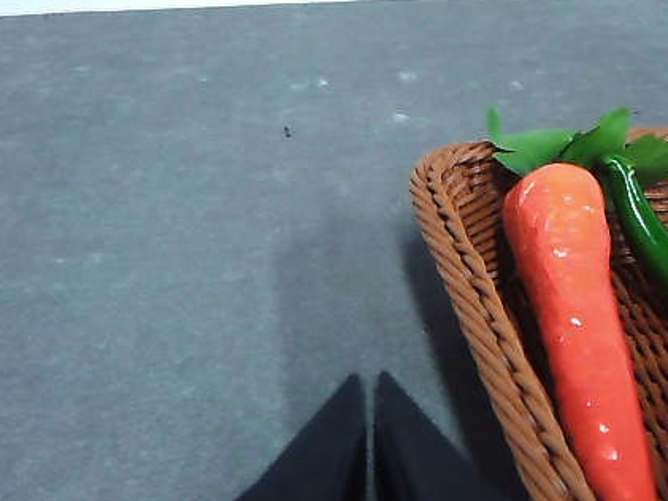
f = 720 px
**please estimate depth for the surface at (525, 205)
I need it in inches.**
It's about 10.8 in away.

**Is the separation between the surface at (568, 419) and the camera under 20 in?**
yes

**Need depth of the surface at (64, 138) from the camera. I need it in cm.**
That's 47.7 cm.

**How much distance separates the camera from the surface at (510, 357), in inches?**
That's 8.2 in.

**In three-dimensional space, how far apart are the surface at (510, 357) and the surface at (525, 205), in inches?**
It comes to 3.3 in.

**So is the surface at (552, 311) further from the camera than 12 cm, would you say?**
yes

